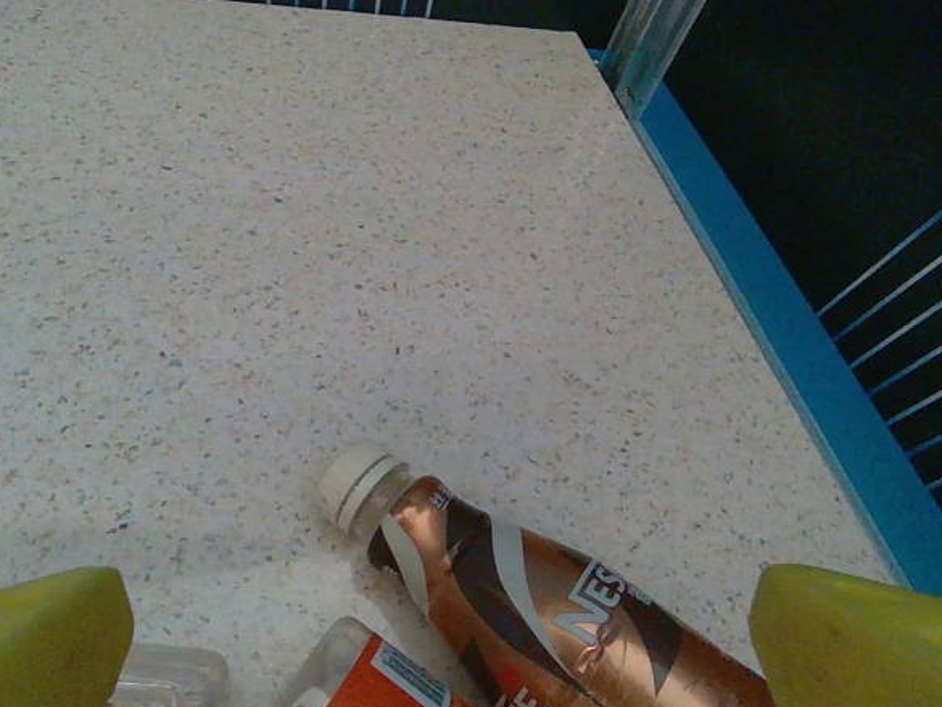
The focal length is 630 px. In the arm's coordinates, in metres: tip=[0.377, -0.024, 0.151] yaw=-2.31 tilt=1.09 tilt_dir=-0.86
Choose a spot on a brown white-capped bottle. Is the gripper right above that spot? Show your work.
Brown white-capped bottle: at (575, 659)
Going straight down, the gripper lands at: (367, 684)
Error right in the picture: about 0.058 m
Error up in the picture: about 0.009 m
Picture right, in the arm's axes = (cos(yaw), sin(yaw)) = (cos(-2.31), sin(-2.31)) = (-0.674, -0.739)
Picture up, in the arm's axes = (-sin(yaw), cos(yaw)) = (0.739, -0.674)
Move = error right * picture right + error up * picture up = 0.058 * (-0.674, -0.739) + 0.009 * (0.739, -0.674) = (-0.032, -0.049) m
Goal = tip + move = (0.377, -0.024) + (-0.032, -0.049) = (0.345, -0.073) m
Distance to move = sqrt((-0.032)^2 + (-0.049)^2) = 0.059 m
Lined up (within 0.02 m)? 0.059 >= 0.02, so no
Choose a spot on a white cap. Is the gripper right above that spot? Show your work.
White cap: at (364, 463)
Going straight down, the gripper lands at: (367, 684)
Error right in the picture: about -0.002 m
Error up in the picture: about 0.073 m
Picture right, in the arm's axes = (cos(yaw), sin(yaw)) = (cos(-2.31), sin(-2.31)) = (-0.674, -0.739)
Picture up, in the arm's axes = (-sin(yaw), cos(yaw)) = (0.739, -0.674)
Move = error right * picture right + error up * picture up = -0.002 * (-0.674, -0.739) + 0.073 * (0.739, -0.674) = (0.055, -0.048) m
Goal = tip + move = (0.377, -0.024) + (0.055, -0.048) = (0.432, -0.072) m
Distance to move = sqrt(0.055^2 + (-0.048)^2) = 0.073 m
Lined up (within 0.02 m)? 0.073 >= 0.02, so no
